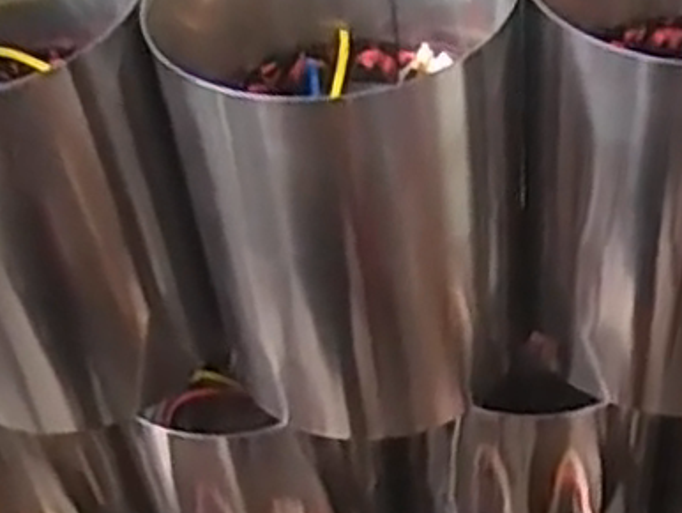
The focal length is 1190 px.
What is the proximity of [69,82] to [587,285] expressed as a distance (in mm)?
210

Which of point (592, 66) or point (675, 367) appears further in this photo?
point (675, 367)

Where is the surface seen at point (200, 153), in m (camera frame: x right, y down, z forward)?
(-0.047, -0.035, 0.400)

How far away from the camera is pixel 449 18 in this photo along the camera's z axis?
0.445m

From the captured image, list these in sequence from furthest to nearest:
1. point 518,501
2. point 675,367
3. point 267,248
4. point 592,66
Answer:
point 518,501 > point 675,367 > point 267,248 > point 592,66

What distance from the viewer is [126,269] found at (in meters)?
0.463

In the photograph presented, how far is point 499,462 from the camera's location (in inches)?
20.64

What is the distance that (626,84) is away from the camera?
1.240ft

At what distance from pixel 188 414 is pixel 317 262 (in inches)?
6.39

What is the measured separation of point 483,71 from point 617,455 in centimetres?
21.3

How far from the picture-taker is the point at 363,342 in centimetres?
45.7

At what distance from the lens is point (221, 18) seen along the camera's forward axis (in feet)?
1.474

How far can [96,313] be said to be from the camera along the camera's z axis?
47.3 cm

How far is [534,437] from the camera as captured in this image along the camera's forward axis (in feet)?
1.650

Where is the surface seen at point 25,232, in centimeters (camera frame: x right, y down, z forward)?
(-11.6, -0.9, 44.3)

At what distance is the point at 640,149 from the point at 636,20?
0.084 meters

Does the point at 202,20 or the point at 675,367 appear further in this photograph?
the point at 675,367

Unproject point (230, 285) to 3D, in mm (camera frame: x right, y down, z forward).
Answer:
(-41, 11, 441)

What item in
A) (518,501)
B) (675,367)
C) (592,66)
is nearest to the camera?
(592,66)

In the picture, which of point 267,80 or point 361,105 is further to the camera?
point 267,80

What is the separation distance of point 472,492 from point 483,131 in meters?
0.211

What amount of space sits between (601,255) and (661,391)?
70 millimetres

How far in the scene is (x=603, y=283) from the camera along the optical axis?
0.457 m
